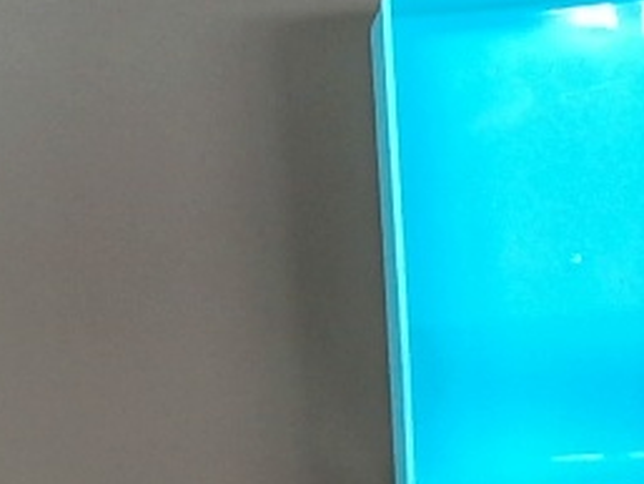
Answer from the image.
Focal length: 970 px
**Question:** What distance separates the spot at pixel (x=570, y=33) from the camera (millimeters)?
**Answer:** Roughly 576 mm

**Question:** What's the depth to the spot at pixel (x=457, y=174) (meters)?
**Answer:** Roughly 0.578 m

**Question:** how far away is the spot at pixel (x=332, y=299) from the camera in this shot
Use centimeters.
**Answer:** Roughly 57.9 cm

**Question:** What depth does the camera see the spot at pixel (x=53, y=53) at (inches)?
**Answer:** Roughly 21.5 in

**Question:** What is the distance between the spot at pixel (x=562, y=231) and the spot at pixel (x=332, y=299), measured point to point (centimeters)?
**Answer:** Roughly 14.0 cm

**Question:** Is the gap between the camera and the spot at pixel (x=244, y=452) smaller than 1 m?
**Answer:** Yes

